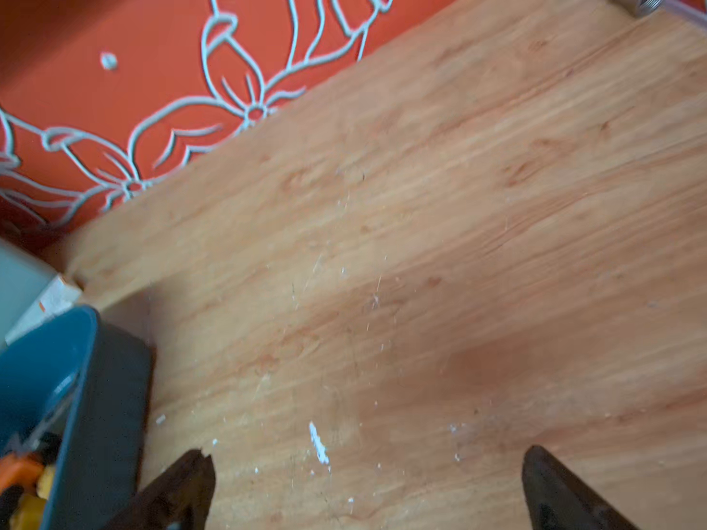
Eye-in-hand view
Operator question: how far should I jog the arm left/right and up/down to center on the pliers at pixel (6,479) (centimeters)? 28.1 cm left; 15.4 cm down
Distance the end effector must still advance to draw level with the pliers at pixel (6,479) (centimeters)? 9.6 cm
